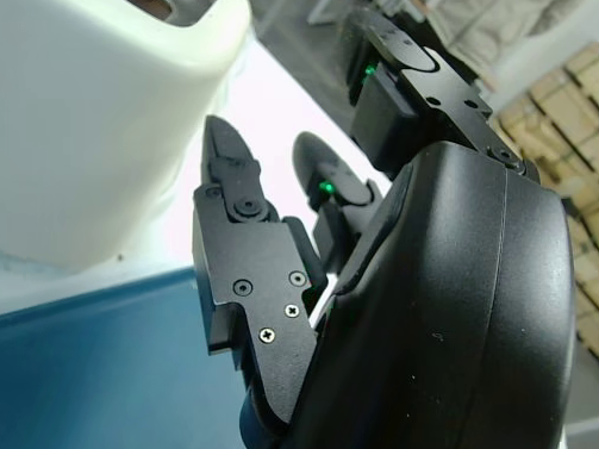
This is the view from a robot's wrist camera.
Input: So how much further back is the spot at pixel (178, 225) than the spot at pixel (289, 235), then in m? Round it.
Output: Close to 0.20 m.
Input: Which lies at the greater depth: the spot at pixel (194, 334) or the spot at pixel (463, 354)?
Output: The spot at pixel (194, 334) sits farther back.
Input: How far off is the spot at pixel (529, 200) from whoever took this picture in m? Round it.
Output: It's about 0.07 m away.
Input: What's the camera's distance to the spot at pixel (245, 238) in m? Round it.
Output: About 0.08 m from the camera.
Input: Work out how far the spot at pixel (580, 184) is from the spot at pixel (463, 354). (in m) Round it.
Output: Roughly 3.28 m.
